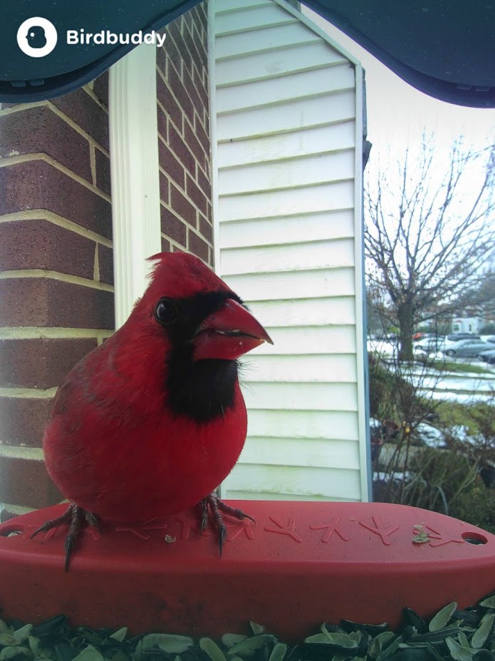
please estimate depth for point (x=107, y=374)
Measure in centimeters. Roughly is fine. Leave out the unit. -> 20
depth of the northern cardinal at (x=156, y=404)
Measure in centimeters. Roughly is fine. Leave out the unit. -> 19
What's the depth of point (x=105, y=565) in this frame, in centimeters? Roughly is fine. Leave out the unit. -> 20
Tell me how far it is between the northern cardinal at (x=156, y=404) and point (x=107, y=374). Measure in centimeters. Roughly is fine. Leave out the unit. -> 3
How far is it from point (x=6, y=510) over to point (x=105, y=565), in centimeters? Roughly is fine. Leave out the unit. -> 11
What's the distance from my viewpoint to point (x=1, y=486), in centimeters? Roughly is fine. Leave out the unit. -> 28
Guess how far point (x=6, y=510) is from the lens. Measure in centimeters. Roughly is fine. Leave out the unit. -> 28
